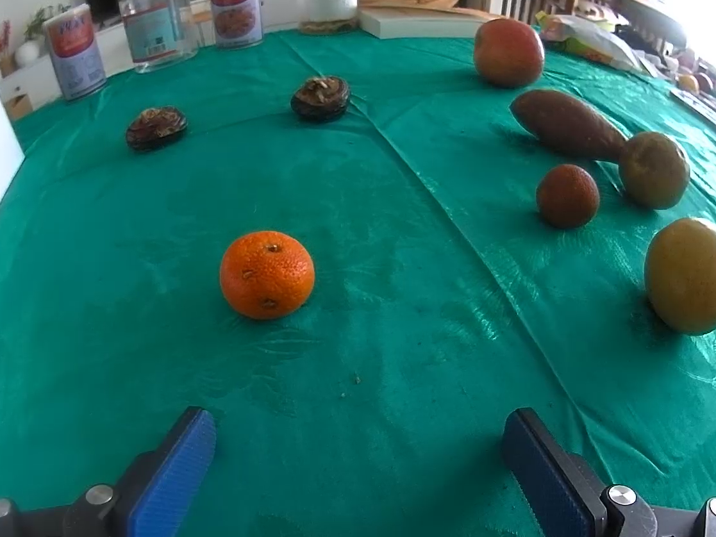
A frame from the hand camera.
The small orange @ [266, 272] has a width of 3.3 cm.
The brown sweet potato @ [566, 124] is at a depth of 20.6 cm.
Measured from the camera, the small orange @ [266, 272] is 12.8 cm away.
